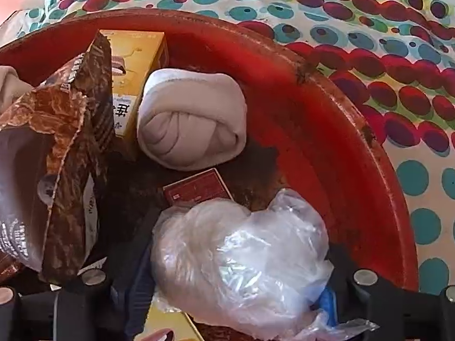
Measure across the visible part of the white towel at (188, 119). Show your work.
Real size ≈ 5.5 cm
Opposite edges: (138, 119), (245, 119)
Size in the image = 245 - 138 = 107 px
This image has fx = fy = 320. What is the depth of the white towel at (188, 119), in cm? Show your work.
Distance from the camera = focal length · real size / size in the image = 320 · 5.5 / 107 = 16.4 cm
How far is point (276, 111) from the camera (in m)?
0.20
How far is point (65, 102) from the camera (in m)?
0.12
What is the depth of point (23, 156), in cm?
9.6
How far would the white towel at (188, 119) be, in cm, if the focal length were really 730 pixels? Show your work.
Distance from the camera = focal length · real size / size in the image = 730 · 5.5 / 107 = 37.5 cm
